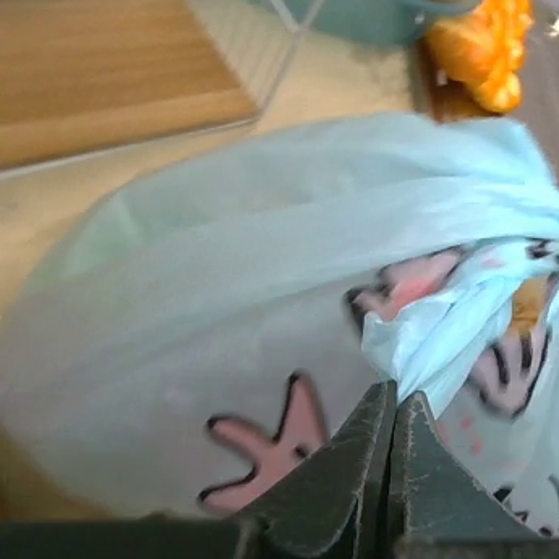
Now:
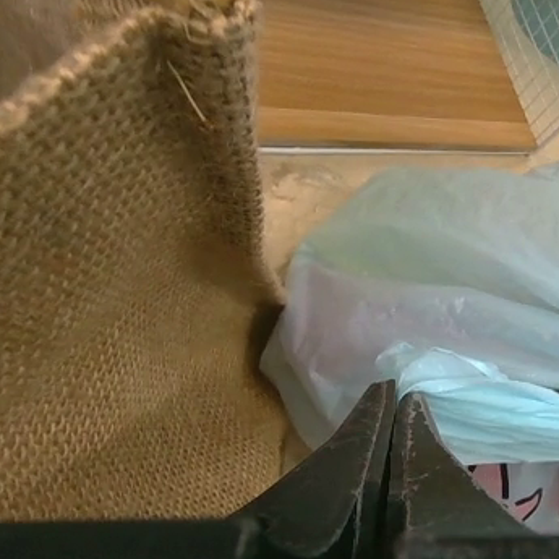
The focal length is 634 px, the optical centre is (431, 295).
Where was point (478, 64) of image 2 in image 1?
[167, 31]
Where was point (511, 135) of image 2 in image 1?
[223, 105]
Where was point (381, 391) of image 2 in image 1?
on the gripper
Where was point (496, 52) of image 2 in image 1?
[188, 13]
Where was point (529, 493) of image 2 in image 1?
hidden
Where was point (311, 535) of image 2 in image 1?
on the gripper
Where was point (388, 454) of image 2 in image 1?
on the gripper
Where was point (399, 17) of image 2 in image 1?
out of view
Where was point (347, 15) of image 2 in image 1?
out of view
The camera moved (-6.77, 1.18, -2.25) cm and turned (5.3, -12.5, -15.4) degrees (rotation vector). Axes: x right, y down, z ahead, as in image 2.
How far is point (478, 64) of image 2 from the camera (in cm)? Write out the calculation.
In image 1: (167, 31)
Lens distortion: small
With the camera's turn undone = (167, 31) rotated by (-5.3, 12.5, 15.4) degrees = (386, 71)
Shift in x = 386 - 478 = -92 px
Pixels from centre = 386 - 431 = -45 px
Depth = (focal length · move right - pixels from centre · move ahead) / shift = (634 · (-6.77) - (-45) · (-2.25)) / (-92) = (-4292.18 - 101.25) / (-92) = -4393.43 / (-92) = 47.8 cm
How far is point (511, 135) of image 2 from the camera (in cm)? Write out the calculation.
In image 1: (223, 105)
Lens distortion: small
With the camera's turn undone = (223, 105) rotated by (-5.3, 12.5, 15.4) degrees = (416, 145)
Shift in x = 416 - 511 = -95 px
Pixels from centre = 416 - 431 = -15 px
Depth = (focal length · move right - pixels from centre · move ahead) / shift = (634 · (-6.77) - (-15) · (-2.25)) / (-95) = (-4292.18 - 33.75) / (-95) = -4325.93 / (-95) = 45.5 cm
